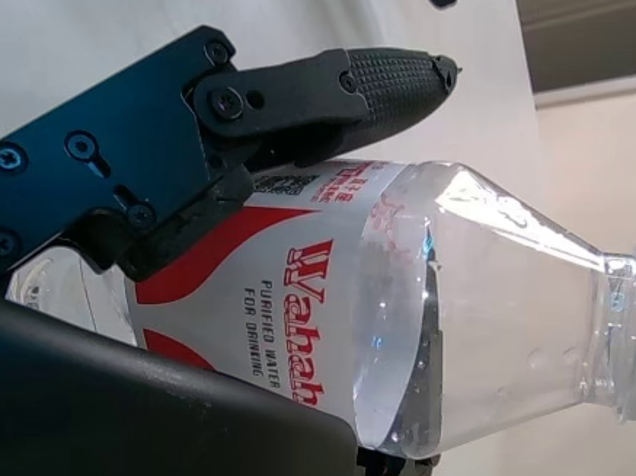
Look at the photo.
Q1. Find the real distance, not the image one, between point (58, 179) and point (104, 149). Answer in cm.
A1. Somewhere around 0.7cm.

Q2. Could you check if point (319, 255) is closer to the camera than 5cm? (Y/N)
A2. N.

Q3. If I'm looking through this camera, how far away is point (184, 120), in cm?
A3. 8.4cm, roughly.

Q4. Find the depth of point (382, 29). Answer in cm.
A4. About 40.7cm.

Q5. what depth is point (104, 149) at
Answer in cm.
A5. About 7.7cm from the camera.

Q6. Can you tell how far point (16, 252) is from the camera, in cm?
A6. Roughly 7.0cm.

